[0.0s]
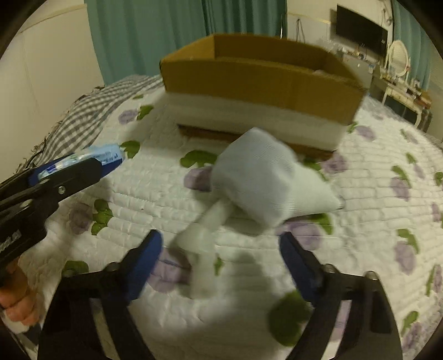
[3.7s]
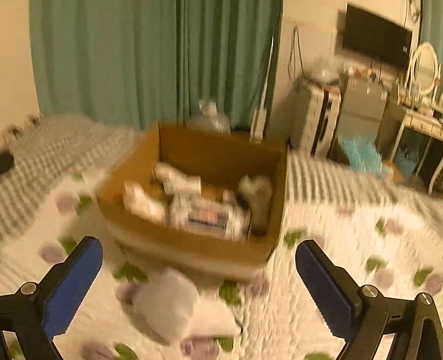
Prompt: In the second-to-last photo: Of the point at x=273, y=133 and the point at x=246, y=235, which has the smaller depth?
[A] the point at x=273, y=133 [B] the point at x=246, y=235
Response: [B] the point at x=246, y=235

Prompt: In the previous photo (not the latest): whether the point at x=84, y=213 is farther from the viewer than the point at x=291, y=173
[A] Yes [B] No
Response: [A] Yes

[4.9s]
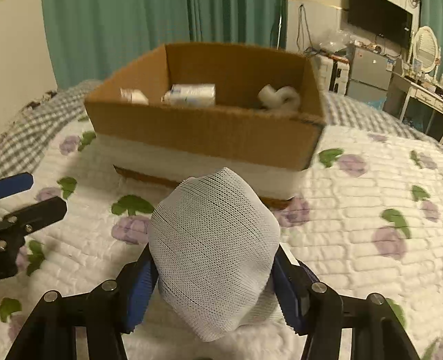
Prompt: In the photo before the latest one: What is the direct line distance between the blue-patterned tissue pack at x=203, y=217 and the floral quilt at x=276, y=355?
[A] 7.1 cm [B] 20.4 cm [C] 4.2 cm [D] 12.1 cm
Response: [B] 20.4 cm

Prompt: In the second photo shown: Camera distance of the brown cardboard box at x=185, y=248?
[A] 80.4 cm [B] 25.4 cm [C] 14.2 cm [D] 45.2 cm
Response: [B] 25.4 cm

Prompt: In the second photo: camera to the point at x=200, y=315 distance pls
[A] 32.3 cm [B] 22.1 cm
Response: [B] 22.1 cm

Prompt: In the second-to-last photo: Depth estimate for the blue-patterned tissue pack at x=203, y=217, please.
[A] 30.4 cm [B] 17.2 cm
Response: [A] 30.4 cm

